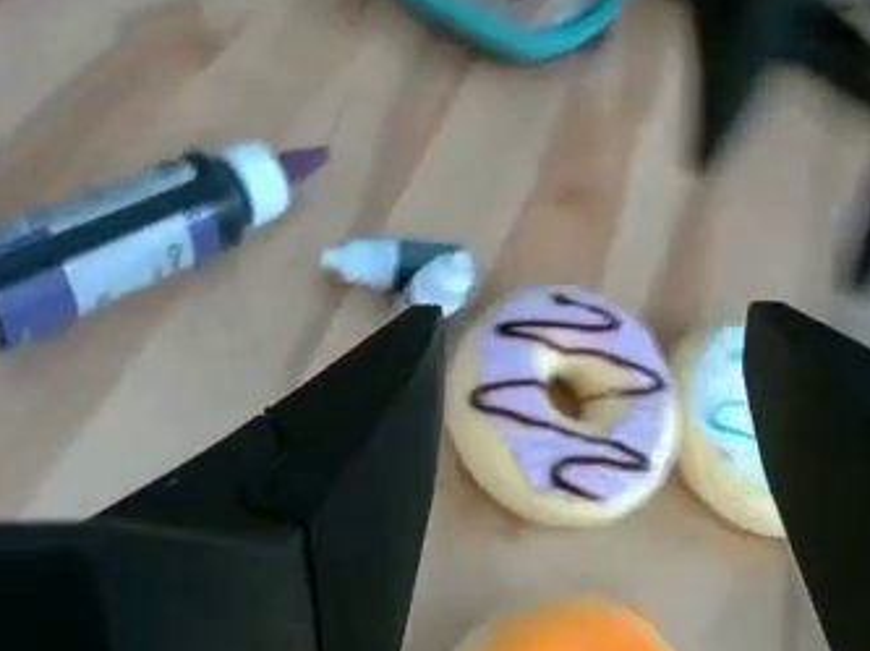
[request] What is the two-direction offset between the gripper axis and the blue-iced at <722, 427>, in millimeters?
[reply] right: 54, down: 119
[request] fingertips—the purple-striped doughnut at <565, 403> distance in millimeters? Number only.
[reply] 183
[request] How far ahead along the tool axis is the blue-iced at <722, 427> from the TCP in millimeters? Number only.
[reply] 152
